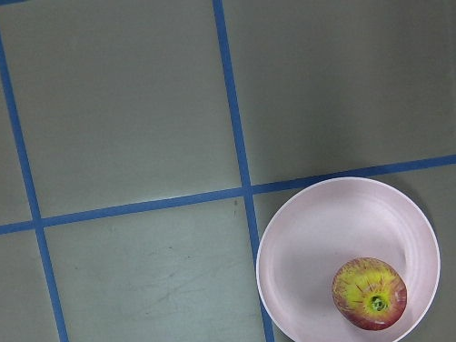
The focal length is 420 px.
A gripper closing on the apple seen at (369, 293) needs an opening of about 3 in.
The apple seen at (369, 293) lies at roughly 16 in from the camera.
